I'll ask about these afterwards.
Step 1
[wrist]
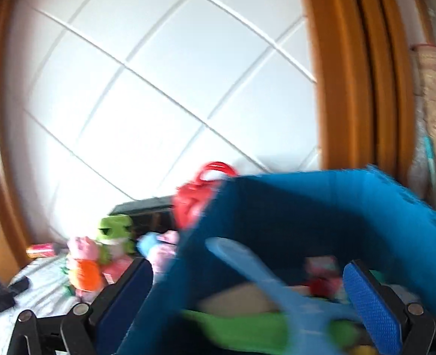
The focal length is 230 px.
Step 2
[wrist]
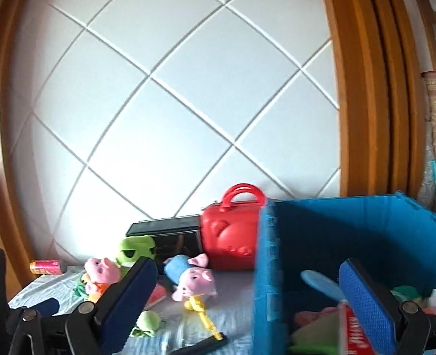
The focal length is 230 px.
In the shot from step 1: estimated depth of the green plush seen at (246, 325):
170mm
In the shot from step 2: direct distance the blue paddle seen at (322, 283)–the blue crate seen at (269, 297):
75mm
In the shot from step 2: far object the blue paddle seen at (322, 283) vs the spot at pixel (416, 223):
the spot at pixel (416, 223)
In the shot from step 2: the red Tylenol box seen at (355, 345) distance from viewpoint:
149mm
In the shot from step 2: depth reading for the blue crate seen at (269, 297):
230mm
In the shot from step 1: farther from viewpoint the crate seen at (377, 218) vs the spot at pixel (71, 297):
the spot at pixel (71, 297)
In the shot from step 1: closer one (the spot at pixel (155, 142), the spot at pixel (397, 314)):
the spot at pixel (397, 314)
